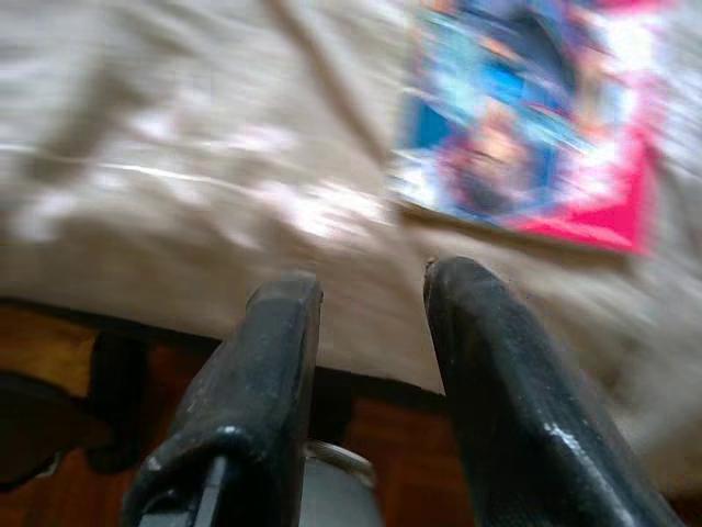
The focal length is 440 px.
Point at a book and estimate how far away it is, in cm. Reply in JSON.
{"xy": [532, 98], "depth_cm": 25.2}
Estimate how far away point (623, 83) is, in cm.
25.4
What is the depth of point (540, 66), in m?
0.26
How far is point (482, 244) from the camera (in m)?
0.25
